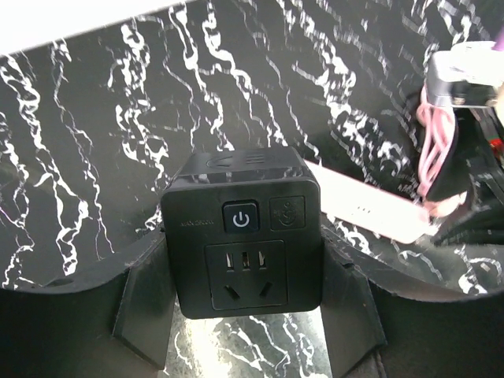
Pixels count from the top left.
Can you tell me if the black plug adapter is too wide for a gripper that opens to 2.7 centimetres?
[a] No [b] Yes
-> [b]
The pale pink power strip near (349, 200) doesn't move. Which way, right or left, does the black plug adapter need to travel in the image to reach it?
[a] left [b] right
-> [b]
would the black plug adapter travel farther from the camera or closer to it on its way to the pale pink power strip?
[a] closer [b] farther
-> [b]
